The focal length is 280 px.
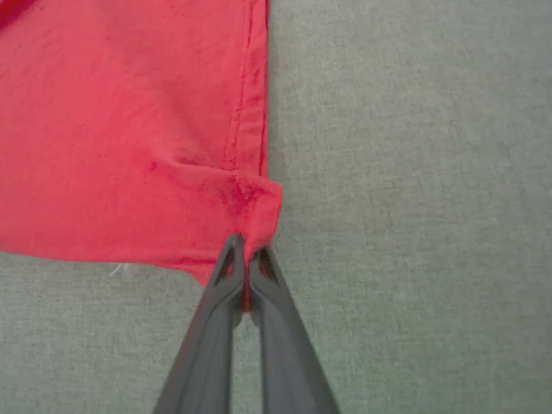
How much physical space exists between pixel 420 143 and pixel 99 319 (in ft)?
0.607

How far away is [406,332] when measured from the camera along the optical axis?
0.408ft

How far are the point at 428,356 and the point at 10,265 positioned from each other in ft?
0.709

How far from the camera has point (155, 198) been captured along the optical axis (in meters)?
0.145

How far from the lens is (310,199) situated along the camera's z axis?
144 millimetres

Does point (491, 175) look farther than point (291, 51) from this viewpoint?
No

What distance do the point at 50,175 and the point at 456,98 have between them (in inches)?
9.19

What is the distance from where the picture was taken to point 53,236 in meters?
0.144

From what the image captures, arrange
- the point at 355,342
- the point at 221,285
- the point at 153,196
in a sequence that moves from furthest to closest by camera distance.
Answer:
the point at 153,196, the point at 355,342, the point at 221,285

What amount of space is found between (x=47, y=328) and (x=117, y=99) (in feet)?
0.445

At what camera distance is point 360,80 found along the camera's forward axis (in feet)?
0.549

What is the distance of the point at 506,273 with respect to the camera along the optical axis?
0.129m

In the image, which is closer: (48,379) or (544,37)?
(48,379)

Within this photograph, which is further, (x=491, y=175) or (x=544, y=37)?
(x=544, y=37)

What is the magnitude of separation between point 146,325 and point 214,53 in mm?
162

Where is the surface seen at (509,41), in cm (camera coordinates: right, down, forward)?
(13.8, -9.8, 17.4)

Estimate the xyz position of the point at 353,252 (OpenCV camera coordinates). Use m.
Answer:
(0.035, 0.021, 0.135)

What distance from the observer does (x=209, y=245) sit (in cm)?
13.3

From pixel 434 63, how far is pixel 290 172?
10.7 centimetres

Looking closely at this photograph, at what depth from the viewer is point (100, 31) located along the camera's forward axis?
0.601 ft

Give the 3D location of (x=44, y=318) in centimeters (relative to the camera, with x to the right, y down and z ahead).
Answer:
(-12.3, 5.9, 13.7)

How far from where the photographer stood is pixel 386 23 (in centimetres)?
18.5

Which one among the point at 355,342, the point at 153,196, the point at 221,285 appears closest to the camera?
the point at 221,285
